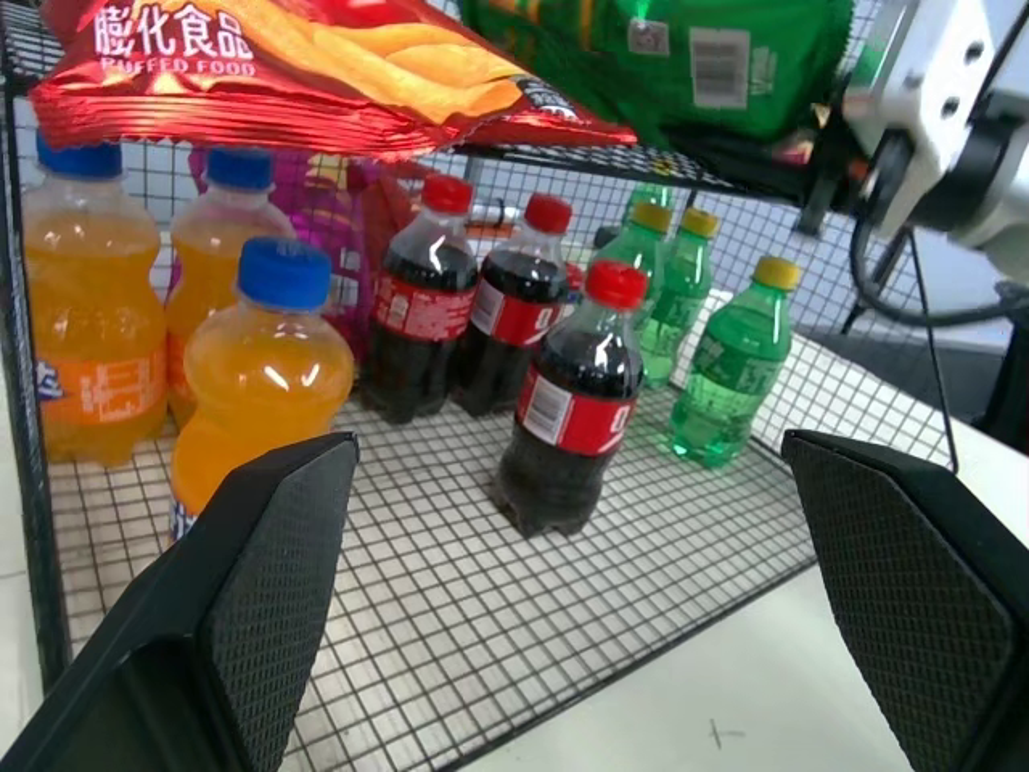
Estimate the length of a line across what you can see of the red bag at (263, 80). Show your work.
Actual span ≈ 12.3 cm
Edges: (39, 80), (539, 80)
Span in the image = 539 − 39 = 500 px
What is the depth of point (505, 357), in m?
0.414
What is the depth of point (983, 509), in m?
0.070
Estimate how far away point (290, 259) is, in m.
0.200
